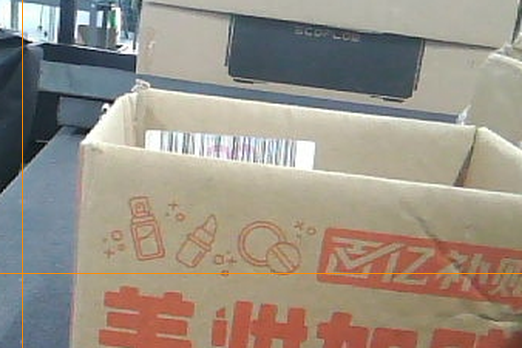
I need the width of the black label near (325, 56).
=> I'd estimate 7.2 cm.
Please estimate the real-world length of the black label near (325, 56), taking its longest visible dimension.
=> Looks like 23.0 cm.
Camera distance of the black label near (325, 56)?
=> Somewhere near 92.6 cm.
